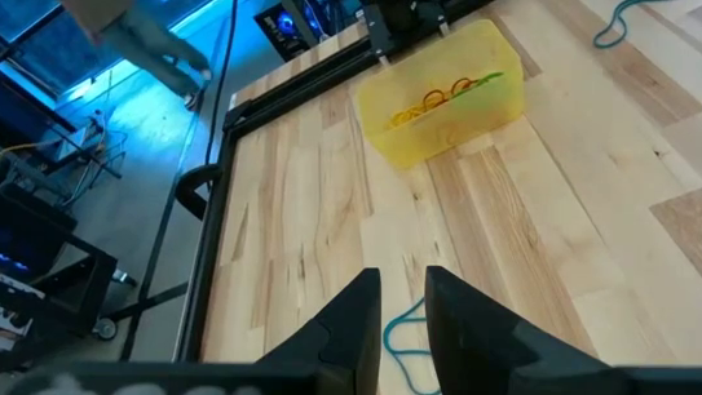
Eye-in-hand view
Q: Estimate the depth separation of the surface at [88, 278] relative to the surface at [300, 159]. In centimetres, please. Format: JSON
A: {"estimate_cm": 150.4}
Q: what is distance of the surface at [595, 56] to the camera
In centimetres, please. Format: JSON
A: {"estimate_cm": 47.6}
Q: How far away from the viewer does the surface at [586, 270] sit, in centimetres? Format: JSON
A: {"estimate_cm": 33.3}
